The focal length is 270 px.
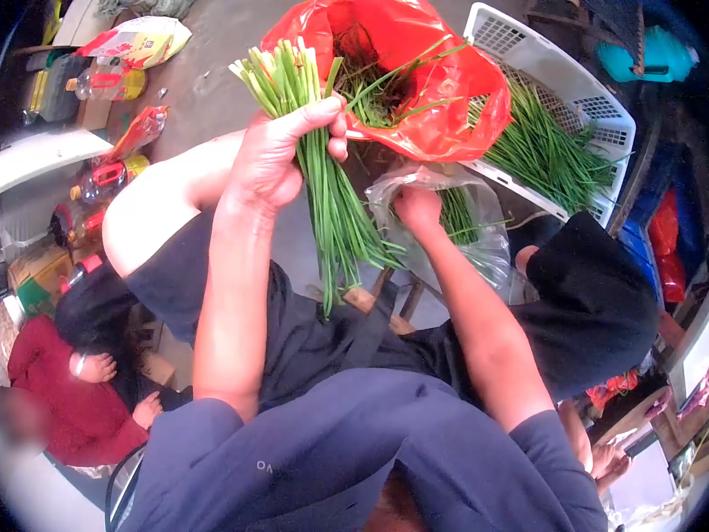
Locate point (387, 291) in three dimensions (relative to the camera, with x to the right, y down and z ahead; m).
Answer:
(0.052, 0.041, 0.433)

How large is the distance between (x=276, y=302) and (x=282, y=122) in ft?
0.679

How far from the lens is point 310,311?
354mm

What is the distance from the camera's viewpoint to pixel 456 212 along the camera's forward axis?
0.538m

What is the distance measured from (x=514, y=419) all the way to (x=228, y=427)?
0.265m

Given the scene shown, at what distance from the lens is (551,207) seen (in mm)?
437

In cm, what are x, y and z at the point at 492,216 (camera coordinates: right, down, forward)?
(28.0, -10.2, 49.9)

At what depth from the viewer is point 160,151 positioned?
0.573 m

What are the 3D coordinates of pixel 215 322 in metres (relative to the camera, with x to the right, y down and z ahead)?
(-0.134, 0.054, 0.236)

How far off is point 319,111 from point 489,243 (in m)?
0.453

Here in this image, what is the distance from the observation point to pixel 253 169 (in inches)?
7.60

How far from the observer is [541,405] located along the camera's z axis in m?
0.195

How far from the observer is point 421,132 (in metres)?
0.325

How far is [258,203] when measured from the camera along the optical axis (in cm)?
21.7

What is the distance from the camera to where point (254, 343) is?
0.265 meters
